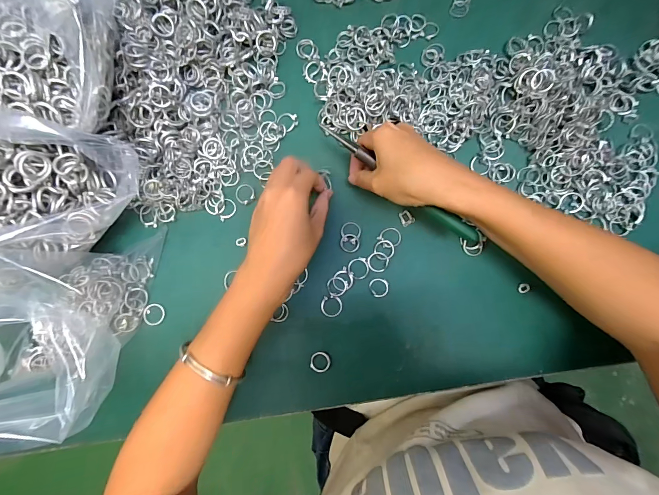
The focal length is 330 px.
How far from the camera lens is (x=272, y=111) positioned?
0.379 metres

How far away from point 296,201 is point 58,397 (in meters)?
0.242

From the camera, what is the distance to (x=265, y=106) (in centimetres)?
37.7

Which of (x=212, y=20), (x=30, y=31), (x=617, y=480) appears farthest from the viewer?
(x=212, y=20)

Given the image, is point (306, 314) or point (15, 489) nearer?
point (306, 314)

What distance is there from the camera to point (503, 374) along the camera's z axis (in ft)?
1.122

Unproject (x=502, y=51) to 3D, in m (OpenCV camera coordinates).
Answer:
(0.195, -0.221, 0.377)

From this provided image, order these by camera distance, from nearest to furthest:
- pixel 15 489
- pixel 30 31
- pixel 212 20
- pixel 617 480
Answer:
pixel 617 480 → pixel 30 31 → pixel 212 20 → pixel 15 489

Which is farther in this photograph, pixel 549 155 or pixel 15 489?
pixel 15 489

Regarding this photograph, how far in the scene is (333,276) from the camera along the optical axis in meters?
0.352

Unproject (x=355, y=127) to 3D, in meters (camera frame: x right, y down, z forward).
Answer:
(0.028, -0.128, 0.357)

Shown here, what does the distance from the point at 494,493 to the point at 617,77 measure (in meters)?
0.426

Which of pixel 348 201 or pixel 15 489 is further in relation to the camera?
pixel 15 489

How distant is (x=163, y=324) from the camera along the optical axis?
358 mm

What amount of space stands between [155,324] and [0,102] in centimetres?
23.5

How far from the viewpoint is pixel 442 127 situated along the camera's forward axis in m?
0.363

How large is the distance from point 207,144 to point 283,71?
4.84 inches

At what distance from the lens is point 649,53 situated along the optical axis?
1.210 ft

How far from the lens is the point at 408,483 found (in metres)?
0.213

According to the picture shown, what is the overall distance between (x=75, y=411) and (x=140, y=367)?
0.079 metres

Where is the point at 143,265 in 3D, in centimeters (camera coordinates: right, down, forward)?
(-20.0, 1.9, 36.0)

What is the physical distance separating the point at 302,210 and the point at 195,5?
26.2 cm

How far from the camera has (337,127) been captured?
1.187 feet
